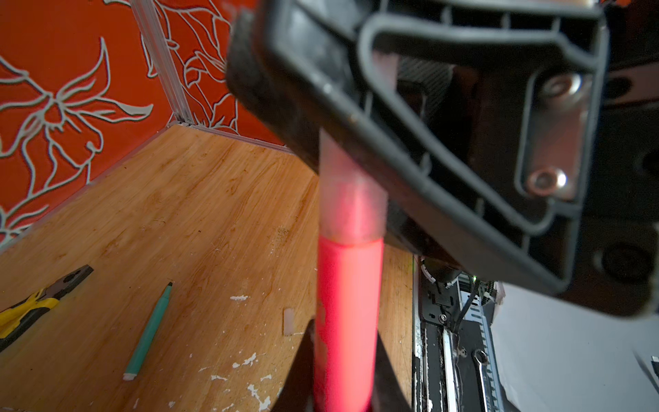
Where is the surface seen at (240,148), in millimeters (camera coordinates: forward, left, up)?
(641, 262, 130)

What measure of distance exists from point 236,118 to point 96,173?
35.6 centimetres

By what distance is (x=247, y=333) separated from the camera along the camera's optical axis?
14.03 inches

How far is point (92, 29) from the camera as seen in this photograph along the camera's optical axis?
1.556 ft

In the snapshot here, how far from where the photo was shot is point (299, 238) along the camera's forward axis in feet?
1.565

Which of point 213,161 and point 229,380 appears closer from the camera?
point 229,380

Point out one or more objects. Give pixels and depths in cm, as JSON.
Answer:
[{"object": "loose cap", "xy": [288, 321], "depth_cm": 37.0}, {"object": "green pen", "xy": [149, 328], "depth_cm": 33.7}]

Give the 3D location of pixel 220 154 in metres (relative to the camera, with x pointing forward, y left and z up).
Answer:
(0.615, 0.305, 0.109)

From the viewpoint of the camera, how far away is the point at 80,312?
351 millimetres

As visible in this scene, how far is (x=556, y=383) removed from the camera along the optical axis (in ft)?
1.168

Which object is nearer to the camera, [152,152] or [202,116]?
[152,152]

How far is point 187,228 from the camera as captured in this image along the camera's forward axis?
0.463 m

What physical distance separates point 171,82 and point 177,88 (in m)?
0.020

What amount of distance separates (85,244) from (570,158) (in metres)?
0.632

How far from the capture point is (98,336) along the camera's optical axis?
0.334m

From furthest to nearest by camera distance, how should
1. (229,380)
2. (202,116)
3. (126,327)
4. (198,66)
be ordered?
(202,116) > (198,66) > (126,327) > (229,380)

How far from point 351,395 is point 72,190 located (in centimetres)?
73.2

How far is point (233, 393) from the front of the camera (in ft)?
1.017
